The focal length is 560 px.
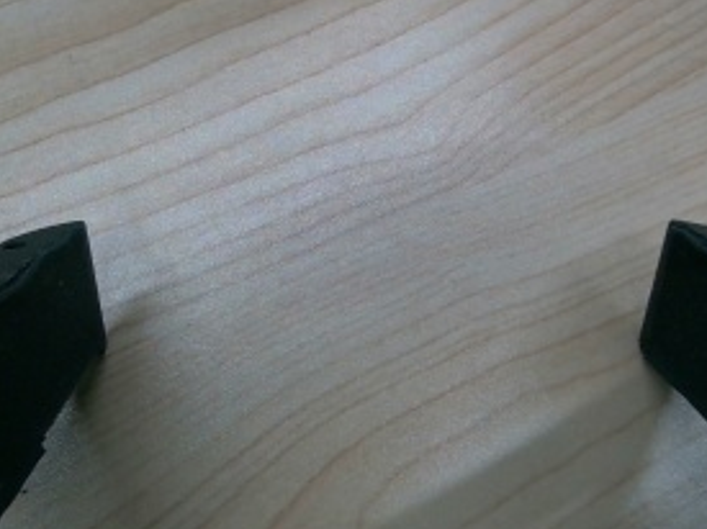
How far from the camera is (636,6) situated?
131 millimetres

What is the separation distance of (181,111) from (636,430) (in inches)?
4.09

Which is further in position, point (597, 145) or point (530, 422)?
point (597, 145)

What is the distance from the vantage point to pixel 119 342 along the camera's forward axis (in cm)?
9.6

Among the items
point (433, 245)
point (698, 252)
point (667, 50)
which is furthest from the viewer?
point (667, 50)

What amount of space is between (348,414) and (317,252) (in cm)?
3.0

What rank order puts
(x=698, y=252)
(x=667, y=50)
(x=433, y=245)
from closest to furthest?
(x=698, y=252), (x=433, y=245), (x=667, y=50)

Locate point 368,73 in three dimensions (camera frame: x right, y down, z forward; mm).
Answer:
(3, -41, 120)

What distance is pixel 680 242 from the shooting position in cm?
8.0

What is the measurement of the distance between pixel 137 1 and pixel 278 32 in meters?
0.034

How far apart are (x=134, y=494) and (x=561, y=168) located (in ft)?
0.323

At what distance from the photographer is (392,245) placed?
0.106m

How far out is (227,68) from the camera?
11.8cm

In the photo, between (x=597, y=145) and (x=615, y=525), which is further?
(x=597, y=145)

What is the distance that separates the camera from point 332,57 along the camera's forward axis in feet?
0.396

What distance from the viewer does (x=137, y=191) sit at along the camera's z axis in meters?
0.107

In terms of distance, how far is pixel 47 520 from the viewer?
0.086 metres

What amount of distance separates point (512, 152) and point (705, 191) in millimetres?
39

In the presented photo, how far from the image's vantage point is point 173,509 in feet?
0.286

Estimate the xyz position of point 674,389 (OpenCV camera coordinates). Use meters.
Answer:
(0.051, 0.020, 0.090)

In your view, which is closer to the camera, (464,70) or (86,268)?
(86,268)

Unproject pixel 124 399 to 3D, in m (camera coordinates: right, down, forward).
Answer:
(-0.039, 0.023, 0.093)
